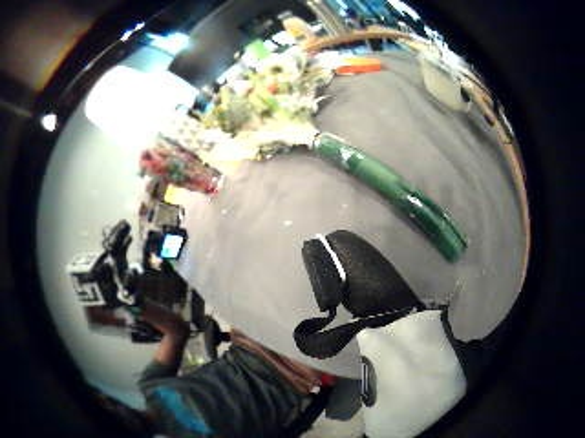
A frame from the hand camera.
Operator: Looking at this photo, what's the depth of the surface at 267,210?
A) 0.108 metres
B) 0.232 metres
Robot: B)
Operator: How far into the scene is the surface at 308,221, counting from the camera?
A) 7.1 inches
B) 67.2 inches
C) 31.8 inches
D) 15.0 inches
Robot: A)
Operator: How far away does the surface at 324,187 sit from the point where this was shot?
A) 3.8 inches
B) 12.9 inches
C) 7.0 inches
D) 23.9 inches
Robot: C)
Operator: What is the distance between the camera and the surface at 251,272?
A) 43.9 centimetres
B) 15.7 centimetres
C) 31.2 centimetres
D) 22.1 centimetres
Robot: D)
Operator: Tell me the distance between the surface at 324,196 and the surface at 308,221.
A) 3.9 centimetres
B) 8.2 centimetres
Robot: A)
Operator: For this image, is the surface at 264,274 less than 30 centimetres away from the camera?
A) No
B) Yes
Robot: B)
